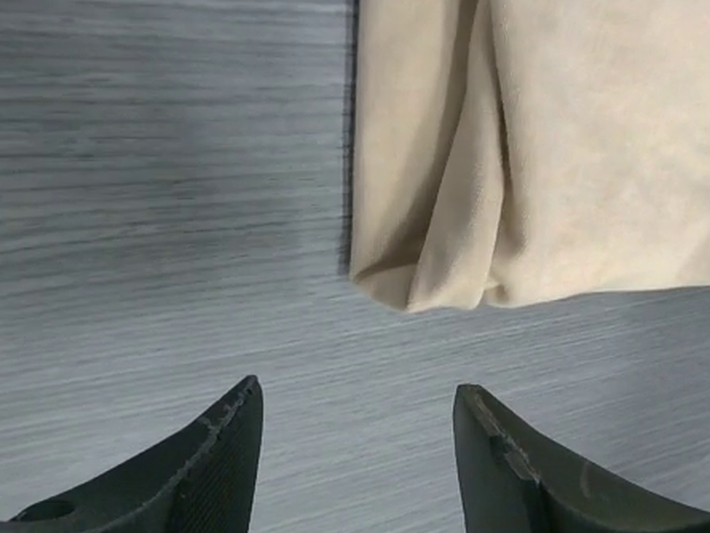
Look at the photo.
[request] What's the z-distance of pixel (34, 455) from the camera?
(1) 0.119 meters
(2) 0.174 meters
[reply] (2)
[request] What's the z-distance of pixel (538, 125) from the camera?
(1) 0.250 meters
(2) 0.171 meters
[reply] (2)
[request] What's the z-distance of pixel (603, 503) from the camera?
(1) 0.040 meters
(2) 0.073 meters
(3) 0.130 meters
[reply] (2)
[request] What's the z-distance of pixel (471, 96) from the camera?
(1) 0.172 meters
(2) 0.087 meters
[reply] (1)
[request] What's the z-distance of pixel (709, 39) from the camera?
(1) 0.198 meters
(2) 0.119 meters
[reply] (1)
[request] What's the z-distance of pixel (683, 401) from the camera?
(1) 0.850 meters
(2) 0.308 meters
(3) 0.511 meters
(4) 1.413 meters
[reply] (2)
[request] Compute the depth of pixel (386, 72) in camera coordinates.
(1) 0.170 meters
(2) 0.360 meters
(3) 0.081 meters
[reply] (1)
